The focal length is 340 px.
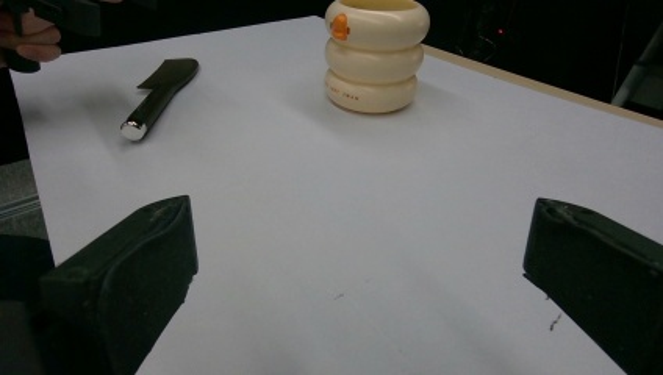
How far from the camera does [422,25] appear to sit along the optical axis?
1.023ft

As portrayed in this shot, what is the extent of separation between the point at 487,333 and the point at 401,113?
0.248 m

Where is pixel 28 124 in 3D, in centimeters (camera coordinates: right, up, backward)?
(-29.4, 6.1, -32.9)

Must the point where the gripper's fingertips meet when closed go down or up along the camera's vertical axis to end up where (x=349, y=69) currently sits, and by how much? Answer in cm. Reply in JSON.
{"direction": "up", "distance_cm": 12.1}

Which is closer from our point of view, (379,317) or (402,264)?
(379,317)

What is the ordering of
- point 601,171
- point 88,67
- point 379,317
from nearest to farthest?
1. point 379,317
2. point 601,171
3. point 88,67

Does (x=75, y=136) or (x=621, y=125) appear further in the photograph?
(x=621, y=125)

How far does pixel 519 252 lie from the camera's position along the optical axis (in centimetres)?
21.5

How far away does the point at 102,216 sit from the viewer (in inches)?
9.16

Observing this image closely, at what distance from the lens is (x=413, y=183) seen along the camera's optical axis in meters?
0.269

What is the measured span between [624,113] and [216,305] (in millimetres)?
481

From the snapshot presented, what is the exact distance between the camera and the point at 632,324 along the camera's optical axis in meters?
0.064

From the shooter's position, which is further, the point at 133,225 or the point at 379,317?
the point at 379,317

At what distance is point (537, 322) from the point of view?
178 mm

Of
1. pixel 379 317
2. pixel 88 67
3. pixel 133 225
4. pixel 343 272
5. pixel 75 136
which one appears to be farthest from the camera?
pixel 88 67

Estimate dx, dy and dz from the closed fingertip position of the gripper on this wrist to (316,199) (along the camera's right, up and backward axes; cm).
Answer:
(-1.9, -0.2, -13.9)

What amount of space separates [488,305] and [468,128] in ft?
0.678

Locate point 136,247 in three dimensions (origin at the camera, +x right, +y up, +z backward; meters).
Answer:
(-0.036, -0.011, -0.062)

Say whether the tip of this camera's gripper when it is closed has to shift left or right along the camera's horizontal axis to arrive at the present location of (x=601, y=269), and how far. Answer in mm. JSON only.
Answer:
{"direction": "right", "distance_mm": 46}

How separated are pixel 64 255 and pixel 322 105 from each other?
10.40 inches

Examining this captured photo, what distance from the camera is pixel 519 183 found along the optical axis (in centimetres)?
27.2

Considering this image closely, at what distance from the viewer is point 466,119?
356 mm

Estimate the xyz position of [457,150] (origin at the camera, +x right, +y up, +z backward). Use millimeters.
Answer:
(115, 33, -309)

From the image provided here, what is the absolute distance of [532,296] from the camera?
0.625 ft

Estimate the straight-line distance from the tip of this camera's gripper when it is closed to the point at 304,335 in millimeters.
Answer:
92

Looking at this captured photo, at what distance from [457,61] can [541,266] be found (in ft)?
1.598

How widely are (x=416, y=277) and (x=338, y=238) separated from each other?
55 mm
